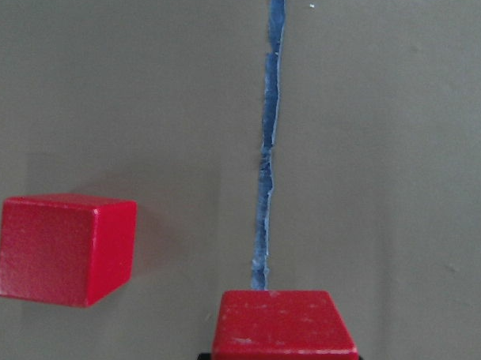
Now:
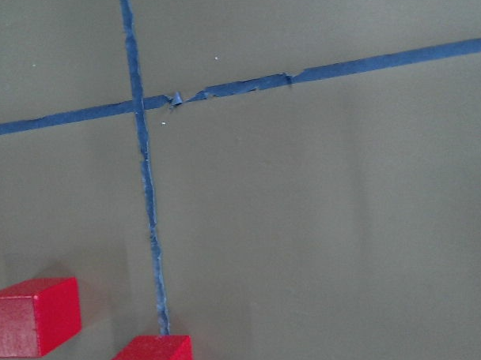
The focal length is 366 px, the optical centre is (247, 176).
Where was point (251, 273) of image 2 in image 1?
[400, 236]
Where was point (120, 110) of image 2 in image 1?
out of view
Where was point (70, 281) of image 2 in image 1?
[130, 204]
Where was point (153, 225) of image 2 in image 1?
[269, 146]
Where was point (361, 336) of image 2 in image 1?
out of view
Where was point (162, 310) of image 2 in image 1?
[260, 269]
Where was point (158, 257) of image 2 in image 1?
[268, 193]
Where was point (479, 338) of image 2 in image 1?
out of view
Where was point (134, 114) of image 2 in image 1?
out of view
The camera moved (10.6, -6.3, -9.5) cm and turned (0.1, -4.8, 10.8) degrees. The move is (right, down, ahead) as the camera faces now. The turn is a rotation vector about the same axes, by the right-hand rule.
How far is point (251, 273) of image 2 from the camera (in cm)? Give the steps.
Same point in image 1: (400, 236)
Lens distortion: small
Without the rotation = (400, 236) rotated by (-0.1, 4.8, -10.8) degrees = (446, 205)
Parallax in x = 446 - 251 = 195 px
Pixels from centre = 446 - 247 = 199 px
Depth = (focal length * move right - pixels from centre * move ahead) / parallax = (366 * 10.6 - 199 * (-9.5)) / 195 = (3879.6 - (-1890.5)) / 195 = 5770.1 / 195 = 29.6 cm
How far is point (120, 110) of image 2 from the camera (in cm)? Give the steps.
Same point in image 1: out of view, so can't triangulate
Estimated depth ~ 31.4 cm
